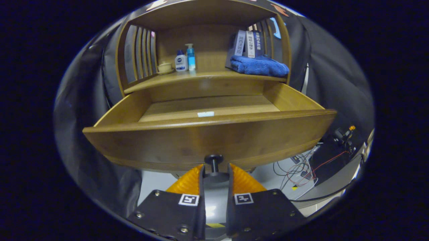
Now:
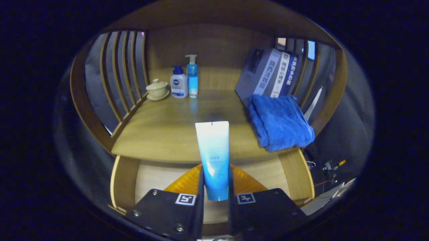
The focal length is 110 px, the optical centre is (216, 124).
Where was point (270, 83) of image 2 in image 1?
[244, 50]
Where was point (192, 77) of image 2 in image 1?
[191, 57]
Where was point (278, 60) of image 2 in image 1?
[244, 36]
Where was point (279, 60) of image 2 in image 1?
[245, 35]
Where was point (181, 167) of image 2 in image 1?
[180, 110]
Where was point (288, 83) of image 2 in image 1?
[258, 48]
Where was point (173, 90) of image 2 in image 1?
[177, 66]
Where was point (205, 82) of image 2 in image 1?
[201, 62]
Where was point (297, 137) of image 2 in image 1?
[268, 64]
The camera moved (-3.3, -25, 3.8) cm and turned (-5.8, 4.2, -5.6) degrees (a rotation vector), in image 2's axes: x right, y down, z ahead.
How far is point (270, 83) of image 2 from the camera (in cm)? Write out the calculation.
In image 1: (244, 50)
Lens distortion: too large to triangulate
Estimated depth ≈ 29.8 cm
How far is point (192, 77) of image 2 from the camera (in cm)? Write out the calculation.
In image 1: (191, 57)
Lens distortion: too large to triangulate
Estimated depth ≈ 34.2 cm
